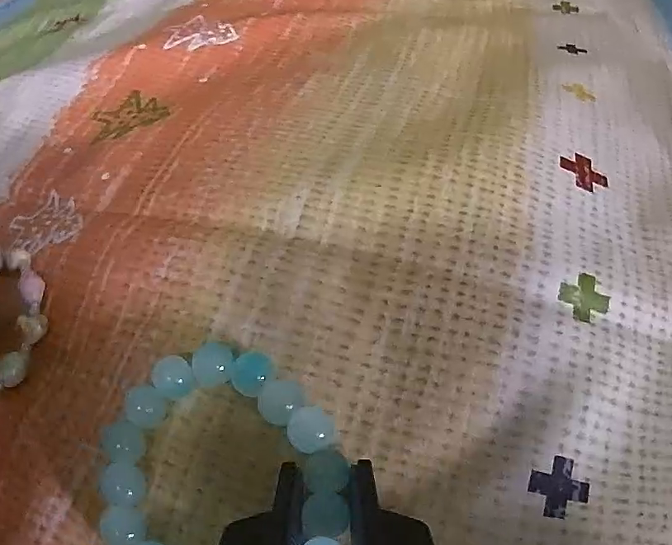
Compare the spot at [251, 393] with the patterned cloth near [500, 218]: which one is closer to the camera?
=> the spot at [251, 393]
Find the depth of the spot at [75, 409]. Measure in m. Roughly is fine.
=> 0.12 m
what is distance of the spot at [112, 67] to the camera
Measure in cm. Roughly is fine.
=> 23 cm
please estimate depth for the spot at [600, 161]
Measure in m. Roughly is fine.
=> 0.17 m
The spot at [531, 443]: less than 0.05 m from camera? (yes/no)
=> no
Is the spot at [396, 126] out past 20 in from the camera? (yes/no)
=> no
